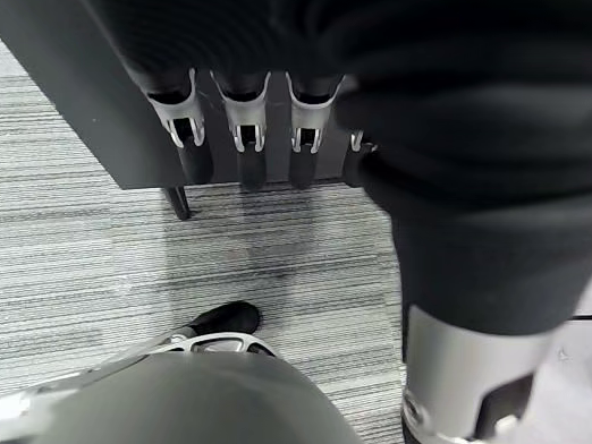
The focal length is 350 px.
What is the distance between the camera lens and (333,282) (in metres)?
0.671

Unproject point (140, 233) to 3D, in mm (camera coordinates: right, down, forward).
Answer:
(-285, 23, 650)

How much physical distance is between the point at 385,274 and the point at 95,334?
1.763 feet

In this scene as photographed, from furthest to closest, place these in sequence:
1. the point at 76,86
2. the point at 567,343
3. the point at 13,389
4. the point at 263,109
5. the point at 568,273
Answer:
the point at 13,389 → the point at 567,343 → the point at 76,86 → the point at 263,109 → the point at 568,273

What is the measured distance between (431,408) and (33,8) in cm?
24.3

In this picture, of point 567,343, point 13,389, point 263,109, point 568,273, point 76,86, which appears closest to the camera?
point 568,273

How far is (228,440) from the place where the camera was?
0.314ft

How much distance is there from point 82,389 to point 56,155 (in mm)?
692

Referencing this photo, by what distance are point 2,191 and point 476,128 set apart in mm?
807

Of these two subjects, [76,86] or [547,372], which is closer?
[76,86]

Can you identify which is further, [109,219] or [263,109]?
[109,219]

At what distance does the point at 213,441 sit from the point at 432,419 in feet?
0.194

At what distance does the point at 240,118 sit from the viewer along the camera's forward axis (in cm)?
15.2

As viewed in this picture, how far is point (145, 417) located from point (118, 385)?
22 millimetres

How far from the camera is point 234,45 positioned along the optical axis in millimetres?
67

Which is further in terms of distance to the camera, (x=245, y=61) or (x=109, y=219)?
(x=109, y=219)

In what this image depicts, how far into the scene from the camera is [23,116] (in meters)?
0.684

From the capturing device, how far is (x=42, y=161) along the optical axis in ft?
2.181

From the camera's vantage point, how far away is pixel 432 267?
60mm

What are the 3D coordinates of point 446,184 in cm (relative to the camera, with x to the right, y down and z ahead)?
(2.2, -0.6, 5.3)

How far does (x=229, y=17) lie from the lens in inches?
2.36

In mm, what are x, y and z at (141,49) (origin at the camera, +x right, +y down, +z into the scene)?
(-32, -36, 78)

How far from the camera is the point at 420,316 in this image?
0.062 m
